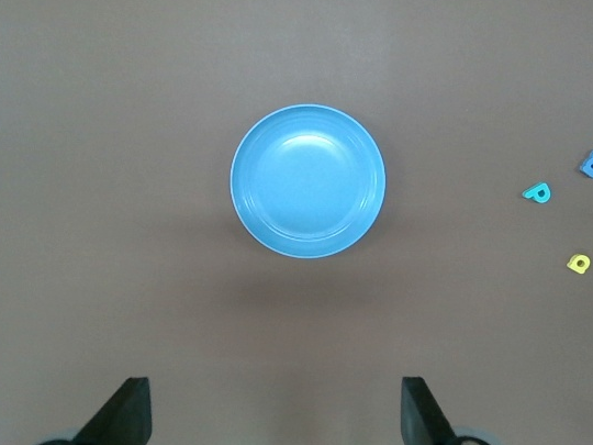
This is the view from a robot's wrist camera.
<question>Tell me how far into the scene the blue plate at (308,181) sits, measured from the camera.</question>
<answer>about 56.2cm</answer>
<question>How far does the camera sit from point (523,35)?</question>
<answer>about 52.5cm</answer>
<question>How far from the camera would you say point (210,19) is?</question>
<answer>about 52.6cm</answer>
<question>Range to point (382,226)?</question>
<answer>about 57.9cm</answer>
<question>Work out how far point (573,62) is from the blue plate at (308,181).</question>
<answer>about 37.0cm</answer>
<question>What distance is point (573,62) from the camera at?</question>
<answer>about 53.1cm</answer>
